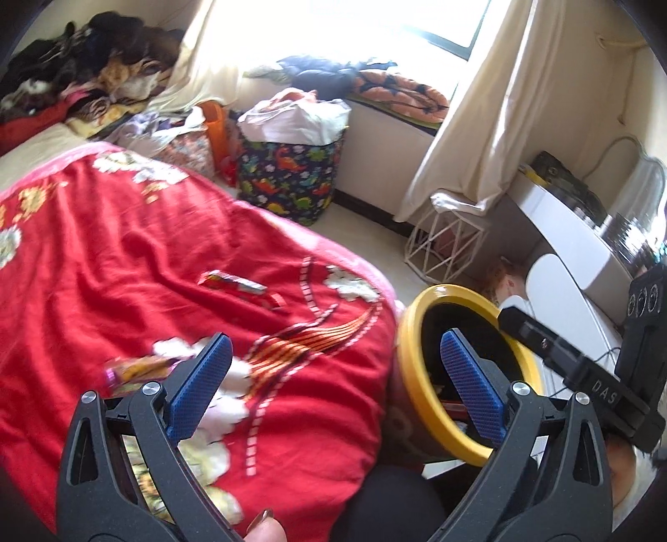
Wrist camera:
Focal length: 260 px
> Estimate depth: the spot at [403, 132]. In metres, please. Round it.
Roughly 1.21 metres.
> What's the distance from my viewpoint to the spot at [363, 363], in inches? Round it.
Roughly 10 inches.
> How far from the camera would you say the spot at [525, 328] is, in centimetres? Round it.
Roughly 12 centimetres.
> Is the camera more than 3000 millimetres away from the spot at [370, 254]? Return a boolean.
False
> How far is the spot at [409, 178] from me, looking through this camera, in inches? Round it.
Roughly 53 inches.
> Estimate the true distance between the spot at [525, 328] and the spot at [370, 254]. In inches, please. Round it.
Roughly 47 inches.
